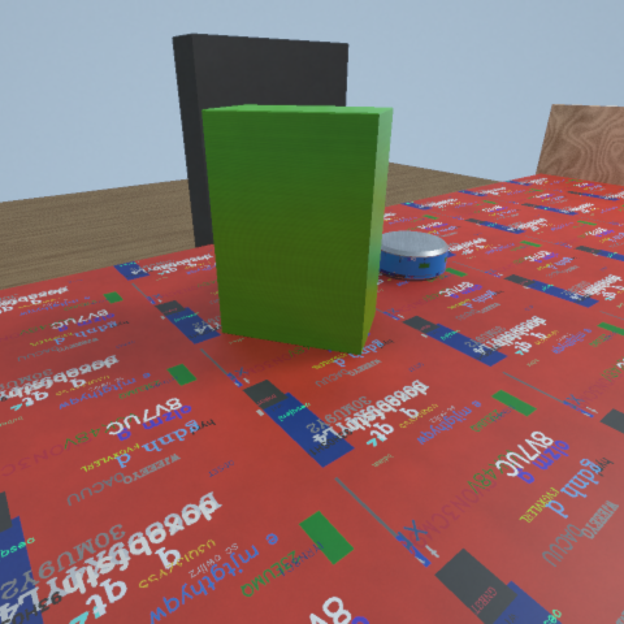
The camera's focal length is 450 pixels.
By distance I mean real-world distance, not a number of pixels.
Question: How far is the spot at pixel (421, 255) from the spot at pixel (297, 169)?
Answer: 0.221 m

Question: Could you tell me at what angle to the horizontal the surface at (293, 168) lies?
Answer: 90°

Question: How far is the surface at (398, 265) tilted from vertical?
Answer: 0°

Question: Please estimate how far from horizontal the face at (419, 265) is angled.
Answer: 90°

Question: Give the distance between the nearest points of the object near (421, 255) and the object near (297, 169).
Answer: 0.090 m

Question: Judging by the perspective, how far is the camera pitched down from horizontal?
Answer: 27°

